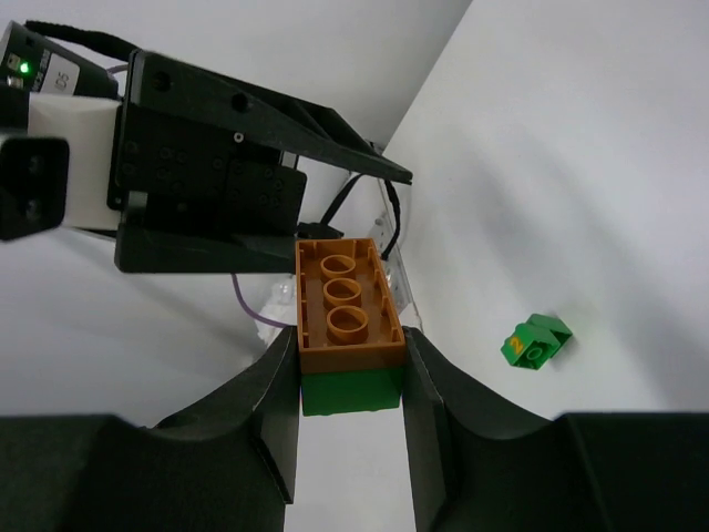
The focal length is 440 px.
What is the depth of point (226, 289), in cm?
121.4
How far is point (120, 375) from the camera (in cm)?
140.1
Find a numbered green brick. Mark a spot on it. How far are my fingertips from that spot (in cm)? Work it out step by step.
Where the fingertips would meet: at (354, 334), depth ≈ 14.9 cm
Numbered green brick: at (533, 344), depth ≈ 34.9 cm
Ahead = object depth - fingertip depth = 34.9 - 14.9 = 20.0 cm
Right of the fingertips ≈ 14.0 cm
Down from the fingertips ≈ 3.7 cm
Total distance = √(ahead² + right² + down²) = √(20.0² + 14.0² + 3.7²) = 24.7 cm
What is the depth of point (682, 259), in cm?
30.8
